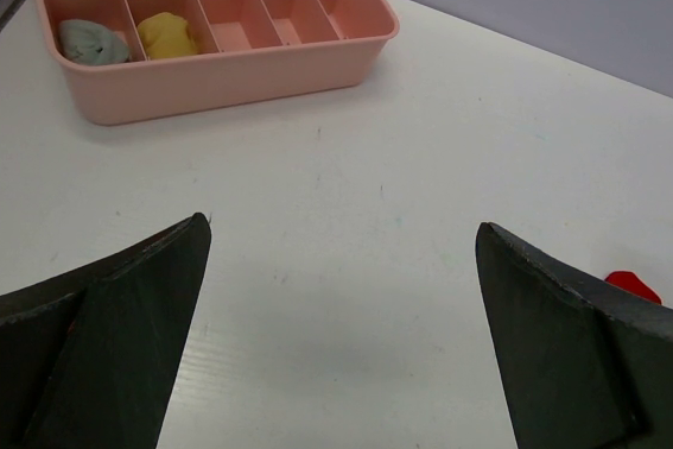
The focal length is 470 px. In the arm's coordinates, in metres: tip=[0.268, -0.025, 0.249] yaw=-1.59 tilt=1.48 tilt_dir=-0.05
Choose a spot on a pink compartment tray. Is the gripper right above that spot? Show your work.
Pink compartment tray: pixel (294, 30)
Where the gripper would land: (241, 370)
Gap right in the picture: about 0.002 m
Gap up in the picture: about 0.363 m
Picture right, in the arm's axes = (cos(yaw), sin(yaw)) = (cos(-1.59), sin(-1.59)) = (-0.019, -1.000)
Picture up, in the arm's axes = (-sin(yaw), cos(yaw)) = (1.000, -0.019)
Move = gap right * picture right + gap up * picture up = 0.002 * (-0.019, -1.000) + 0.363 * (1.000, -0.019) = (0.363, -0.009) m
Goal = tip + move = (0.268, -0.025) + (0.363, -0.009) = (0.631, -0.034) m
Length of the move = sqrt(0.363^2 + (-0.009)^2) = 0.363 m
Lined up (within 0.02 m)? 0.363 >= 0.02, so no
